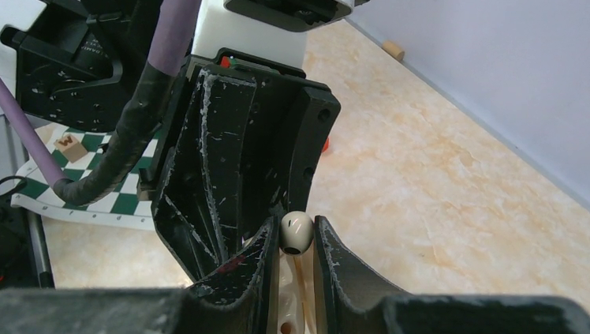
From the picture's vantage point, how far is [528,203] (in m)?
0.505

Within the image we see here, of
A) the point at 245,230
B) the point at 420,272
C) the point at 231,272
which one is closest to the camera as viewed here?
the point at 231,272

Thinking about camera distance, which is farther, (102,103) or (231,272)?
(102,103)

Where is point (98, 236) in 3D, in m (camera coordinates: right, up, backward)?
(-0.281, -0.100, -0.493)

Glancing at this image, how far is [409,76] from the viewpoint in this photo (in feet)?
2.281

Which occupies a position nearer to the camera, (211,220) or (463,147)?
(211,220)

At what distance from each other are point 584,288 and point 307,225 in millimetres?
492

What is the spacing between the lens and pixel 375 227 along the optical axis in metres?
0.489

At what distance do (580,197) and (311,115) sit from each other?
0.574 metres

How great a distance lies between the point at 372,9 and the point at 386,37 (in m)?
0.070

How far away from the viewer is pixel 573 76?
475mm

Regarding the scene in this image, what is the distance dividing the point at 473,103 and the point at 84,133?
2.353 ft

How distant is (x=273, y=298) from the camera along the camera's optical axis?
0.328 ft

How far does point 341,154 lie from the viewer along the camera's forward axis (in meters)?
0.574

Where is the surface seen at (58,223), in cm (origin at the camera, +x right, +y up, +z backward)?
(-34.6, -8.4, -50.7)

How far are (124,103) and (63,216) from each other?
1.261 feet

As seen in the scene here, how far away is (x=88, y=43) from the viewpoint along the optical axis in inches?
8.95

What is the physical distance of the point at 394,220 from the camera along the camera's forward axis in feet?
1.621

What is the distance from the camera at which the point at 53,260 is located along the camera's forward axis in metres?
0.472

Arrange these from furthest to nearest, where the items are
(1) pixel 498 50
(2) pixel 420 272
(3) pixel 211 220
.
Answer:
1. (1) pixel 498 50
2. (2) pixel 420 272
3. (3) pixel 211 220

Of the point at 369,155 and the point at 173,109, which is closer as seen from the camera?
the point at 173,109

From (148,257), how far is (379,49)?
0.614 meters

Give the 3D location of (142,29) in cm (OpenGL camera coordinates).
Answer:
(-8.7, 7.8, -19.9)
